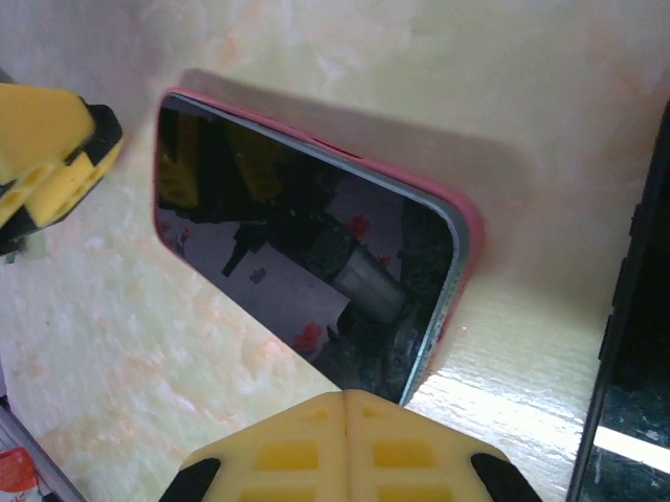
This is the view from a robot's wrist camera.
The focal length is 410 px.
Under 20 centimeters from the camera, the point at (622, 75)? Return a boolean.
True

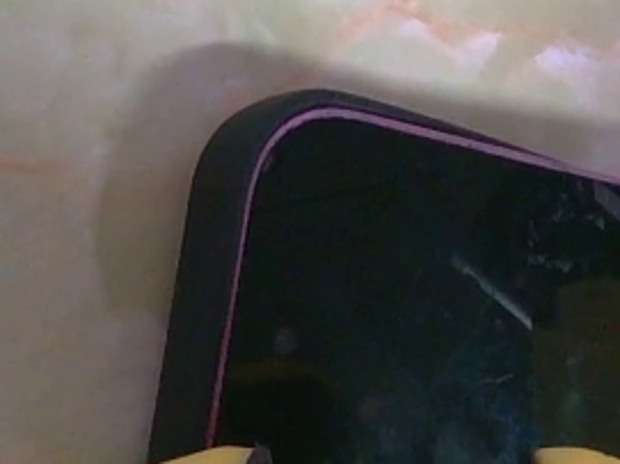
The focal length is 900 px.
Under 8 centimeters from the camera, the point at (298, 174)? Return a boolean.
False

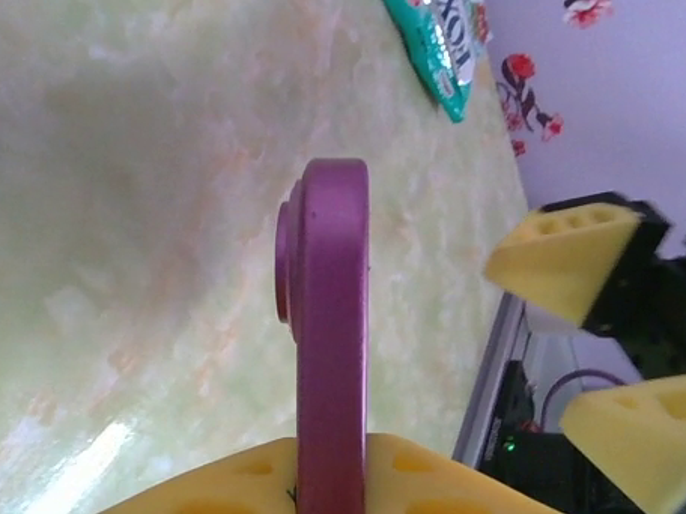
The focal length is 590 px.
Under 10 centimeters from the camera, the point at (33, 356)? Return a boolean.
False

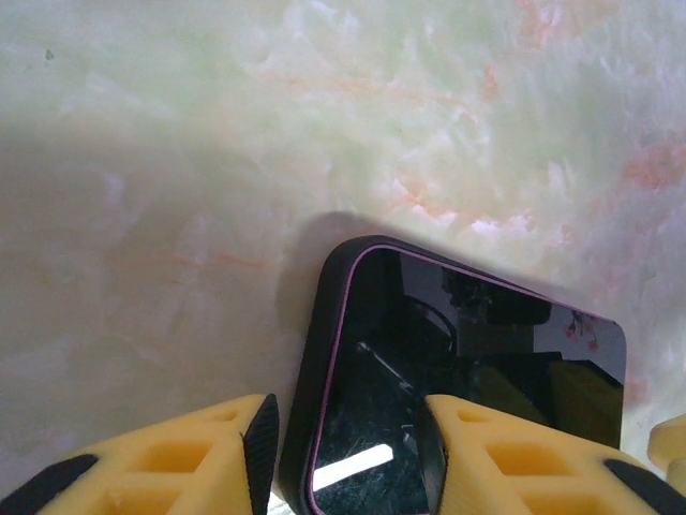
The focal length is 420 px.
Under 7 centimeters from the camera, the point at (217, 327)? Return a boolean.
False

